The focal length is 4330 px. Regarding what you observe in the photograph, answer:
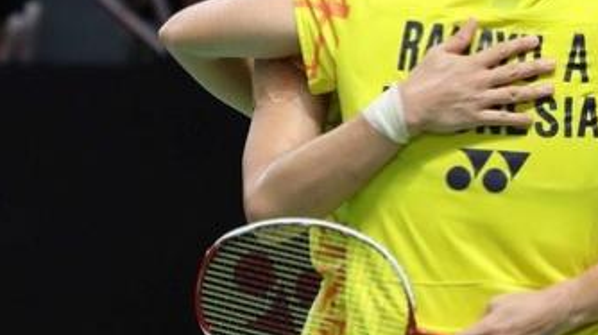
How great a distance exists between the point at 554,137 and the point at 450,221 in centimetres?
18

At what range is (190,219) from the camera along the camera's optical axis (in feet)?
52.0

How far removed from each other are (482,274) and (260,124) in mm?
483

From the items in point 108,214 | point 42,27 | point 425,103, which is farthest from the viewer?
point 42,27

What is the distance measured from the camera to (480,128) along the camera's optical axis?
588cm

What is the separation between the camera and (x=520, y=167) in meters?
5.87

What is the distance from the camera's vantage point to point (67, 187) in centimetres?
1581

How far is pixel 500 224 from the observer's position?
5.86 m

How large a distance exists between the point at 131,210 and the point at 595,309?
32.8ft

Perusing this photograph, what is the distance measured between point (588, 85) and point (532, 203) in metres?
0.18

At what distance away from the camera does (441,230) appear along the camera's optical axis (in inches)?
232

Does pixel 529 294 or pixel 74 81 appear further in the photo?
pixel 74 81

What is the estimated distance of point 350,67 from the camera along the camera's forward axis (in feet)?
19.6

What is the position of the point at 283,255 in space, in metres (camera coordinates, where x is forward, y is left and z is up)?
(6.09, 0.02, -0.12)

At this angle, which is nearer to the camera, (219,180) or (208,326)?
(208,326)

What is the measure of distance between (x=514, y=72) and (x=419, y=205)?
22 centimetres

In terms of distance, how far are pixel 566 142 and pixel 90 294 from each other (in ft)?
32.8

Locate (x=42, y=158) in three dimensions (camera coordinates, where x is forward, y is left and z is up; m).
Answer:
(15.80, 0.94, 0.03)

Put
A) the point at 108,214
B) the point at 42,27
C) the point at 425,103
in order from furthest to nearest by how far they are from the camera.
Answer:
the point at 42,27 → the point at 108,214 → the point at 425,103

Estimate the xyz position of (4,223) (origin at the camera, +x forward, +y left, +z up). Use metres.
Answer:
(15.84, 1.07, -0.20)

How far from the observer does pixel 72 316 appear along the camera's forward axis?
15807mm

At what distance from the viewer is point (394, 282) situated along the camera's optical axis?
5851mm
